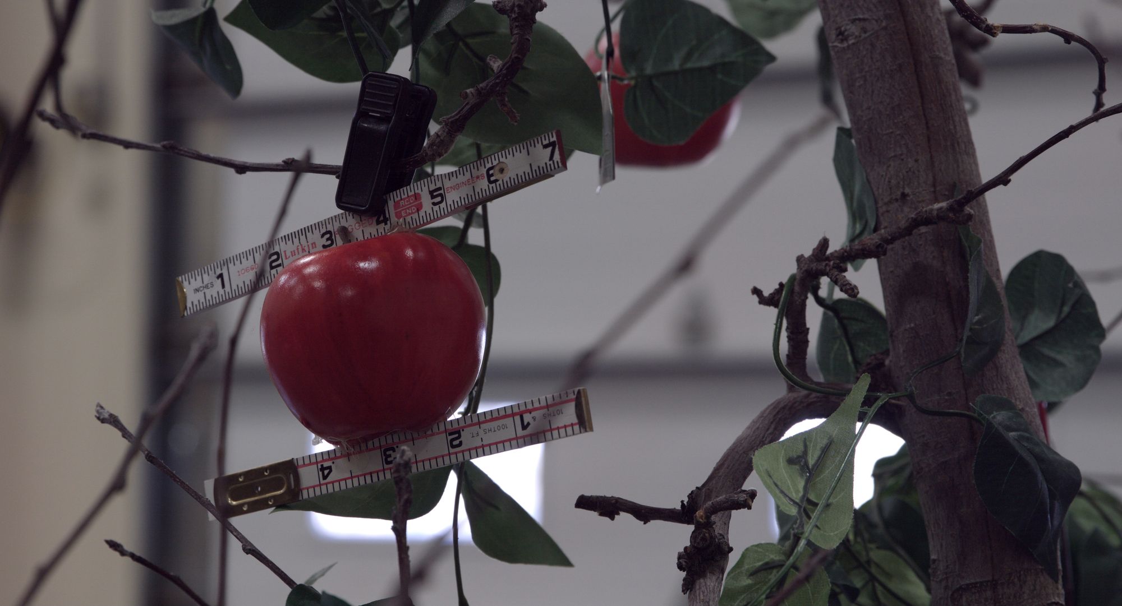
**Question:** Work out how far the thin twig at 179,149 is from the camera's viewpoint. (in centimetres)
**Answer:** approx. 43.3 centimetres

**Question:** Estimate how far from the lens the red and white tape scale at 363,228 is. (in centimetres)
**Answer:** approx. 44.6 centimetres

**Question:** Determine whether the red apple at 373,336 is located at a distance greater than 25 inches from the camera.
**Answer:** no

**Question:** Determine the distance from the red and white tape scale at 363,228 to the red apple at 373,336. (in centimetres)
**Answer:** approx. 7.0 centimetres

